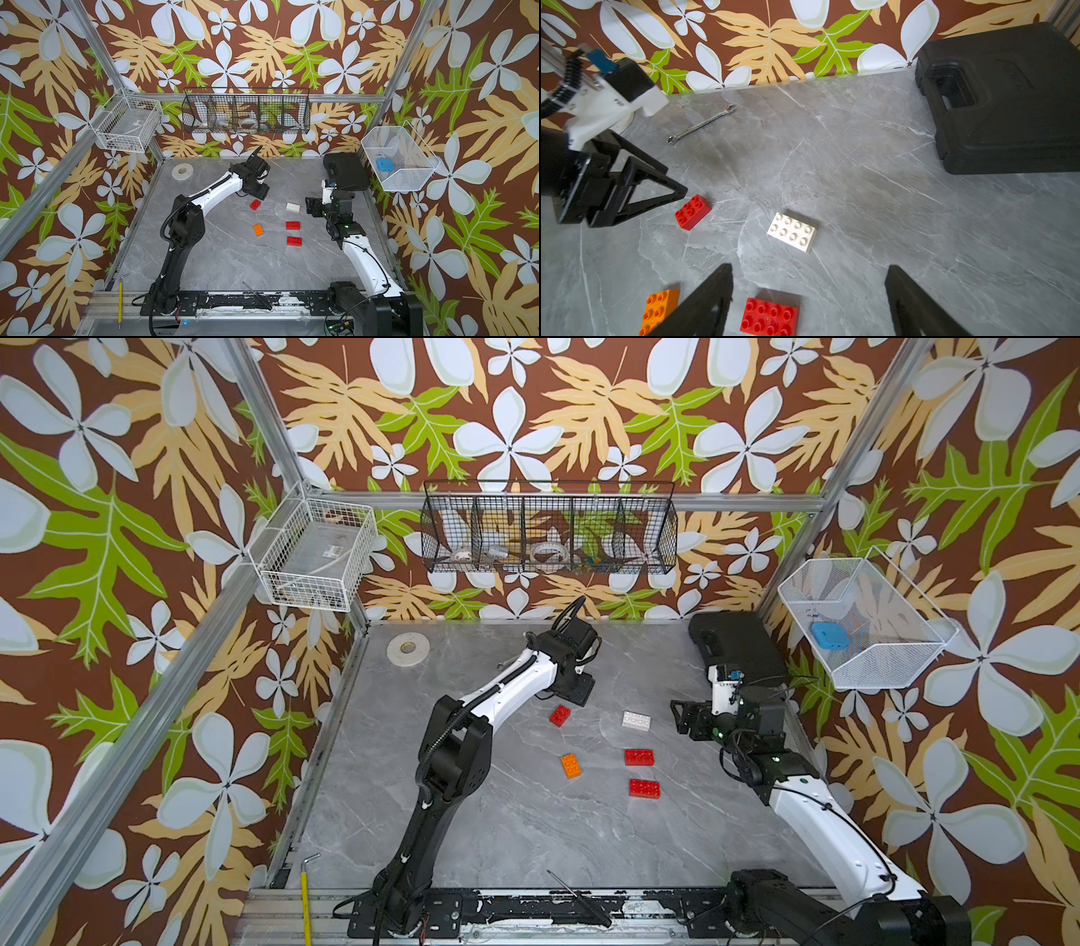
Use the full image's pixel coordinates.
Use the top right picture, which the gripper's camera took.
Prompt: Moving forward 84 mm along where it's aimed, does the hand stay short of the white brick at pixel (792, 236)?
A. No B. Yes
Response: B. Yes

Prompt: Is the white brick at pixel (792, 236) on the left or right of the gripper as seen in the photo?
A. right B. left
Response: B. left

